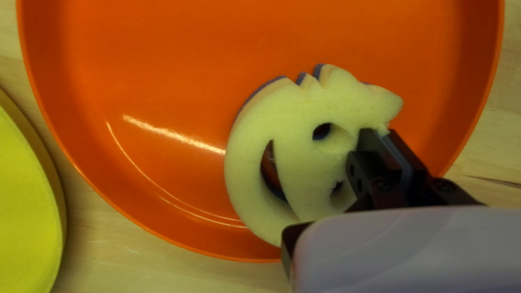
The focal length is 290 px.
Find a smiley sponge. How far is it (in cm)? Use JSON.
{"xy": [309, 109], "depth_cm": 14.7}
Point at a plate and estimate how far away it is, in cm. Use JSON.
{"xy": [136, 71], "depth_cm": 17.5}
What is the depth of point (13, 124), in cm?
16.5
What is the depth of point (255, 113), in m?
0.15
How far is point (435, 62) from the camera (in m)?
0.17
